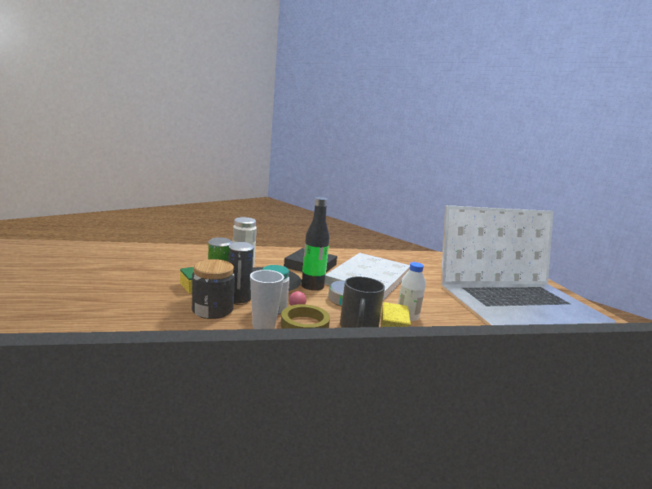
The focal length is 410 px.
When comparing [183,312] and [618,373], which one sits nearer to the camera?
[618,373]

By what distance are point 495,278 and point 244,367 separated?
973 millimetres

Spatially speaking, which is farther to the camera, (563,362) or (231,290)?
(231,290)

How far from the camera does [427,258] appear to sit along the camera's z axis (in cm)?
138.6

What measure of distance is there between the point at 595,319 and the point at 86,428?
109.1cm

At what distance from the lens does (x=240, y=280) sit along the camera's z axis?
2.961ft

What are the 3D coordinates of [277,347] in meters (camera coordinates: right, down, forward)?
(-0.046, 0.097, 0.389)

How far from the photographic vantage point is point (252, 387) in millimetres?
397

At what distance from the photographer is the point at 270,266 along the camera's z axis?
898mm

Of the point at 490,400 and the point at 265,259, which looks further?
the point at 265,259

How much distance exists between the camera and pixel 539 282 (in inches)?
48.23

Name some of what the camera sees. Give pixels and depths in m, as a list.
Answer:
- book (370, 269): 1.161 m
- jar (213, 288): 0.825 m
- bottle (413, 290): 0.913 m
- laptop (506, 268): 1.190 m

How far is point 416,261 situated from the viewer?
1.350 m

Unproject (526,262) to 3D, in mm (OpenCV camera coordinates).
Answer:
(586, 54, 1207)

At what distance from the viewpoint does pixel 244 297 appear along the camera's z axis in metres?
0.919

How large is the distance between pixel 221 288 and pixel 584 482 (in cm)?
66.6

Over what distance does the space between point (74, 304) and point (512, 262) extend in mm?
1115

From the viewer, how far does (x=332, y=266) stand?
3.939 feet
